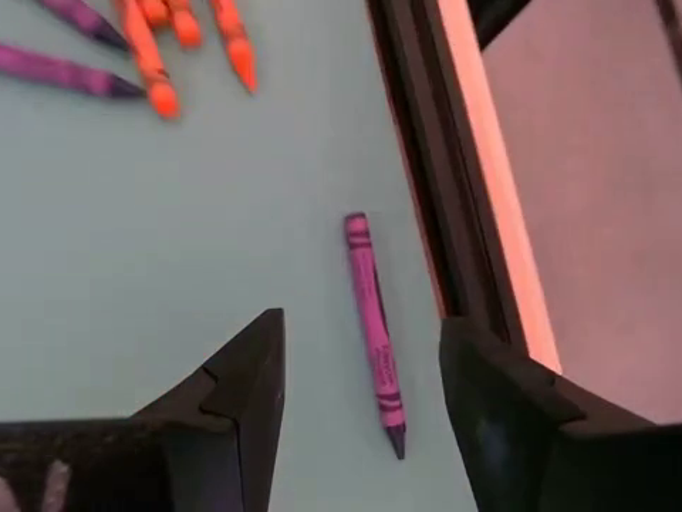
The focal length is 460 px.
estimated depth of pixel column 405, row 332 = 168 millimeters
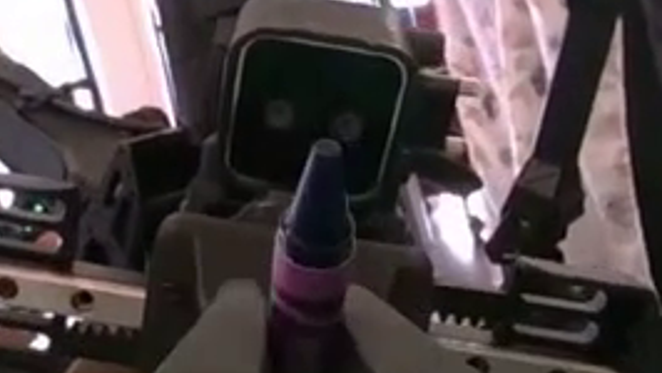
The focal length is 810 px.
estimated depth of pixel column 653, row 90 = 2234 millimeters
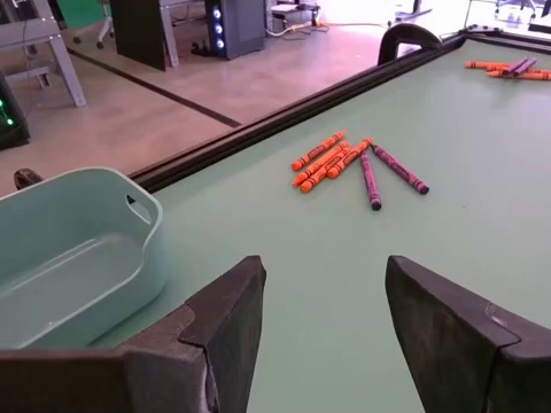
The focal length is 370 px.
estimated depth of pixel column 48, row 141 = 1903 millimeters
